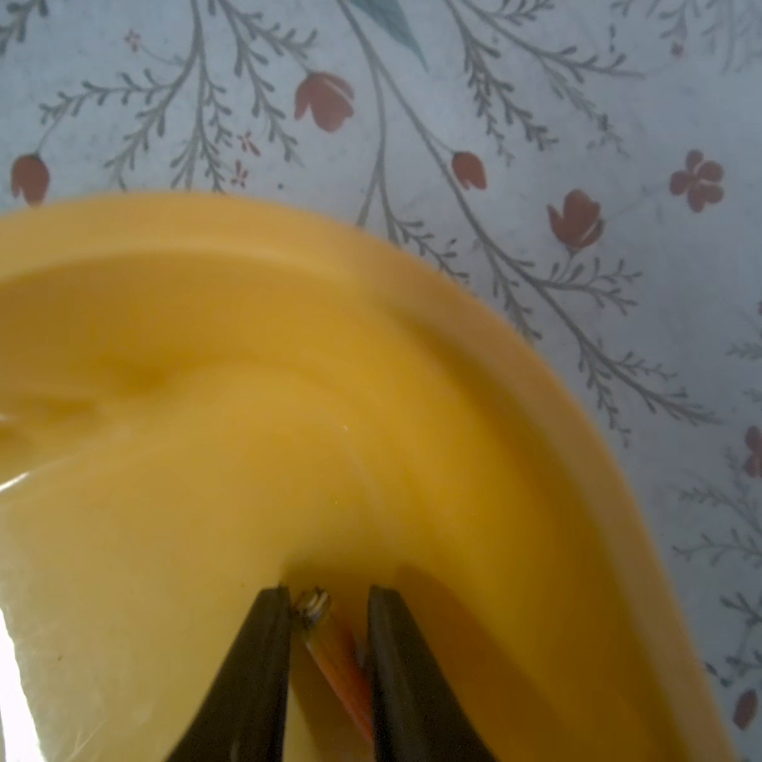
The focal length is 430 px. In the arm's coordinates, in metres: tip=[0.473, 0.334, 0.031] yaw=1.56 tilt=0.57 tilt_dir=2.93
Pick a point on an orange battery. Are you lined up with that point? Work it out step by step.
Orange battery: at (333, 650)
Spot straight below the gripper: (327, 607)
Offset right in the image ≈ 0.001 m
Offset up in the image ≈ -0.009 m
Image right, in the arm's axes = (cos(yaw), sin(yaw)) = (cos(1.56), sin(1.56)) = (0.011, 1.000)
Image up, in the arm's axes = (-sin(yaw), cos(yaw)) = (-1.000, 0.011)
Move = offset right · image right + offset up · image up = 0.001 · (0.011, 1.000) + (-0.009) · (-1.000, 0.011) = (0.009, 0.001) m
New position = tip + move = (0.473, 0.334) + (0.009, 0.001) = (0.482, 0.335) m
Length of the move = √(0.009² + 0.001²) = 0.009 m
Lined up (within 0.02 m)? 0.009 < 0.02, so yes
